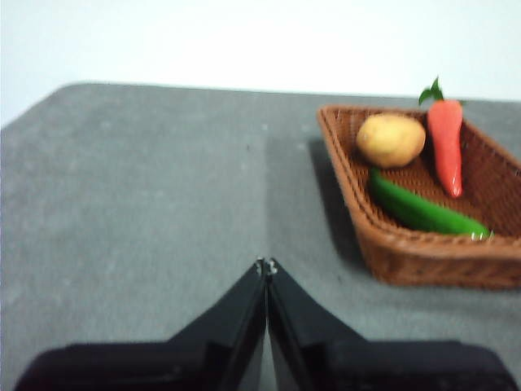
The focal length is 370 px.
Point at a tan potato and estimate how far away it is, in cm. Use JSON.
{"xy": [391, 138], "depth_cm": 42.1}
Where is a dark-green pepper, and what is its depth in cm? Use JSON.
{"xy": [423, 210], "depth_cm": 33.4}
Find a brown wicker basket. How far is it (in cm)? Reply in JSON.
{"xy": [411, 248], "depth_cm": 24.8}
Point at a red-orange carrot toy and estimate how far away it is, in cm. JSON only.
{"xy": [447, 144], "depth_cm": 43.3}
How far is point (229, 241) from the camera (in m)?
0.334
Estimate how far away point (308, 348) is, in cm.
6.8
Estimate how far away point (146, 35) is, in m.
0.687
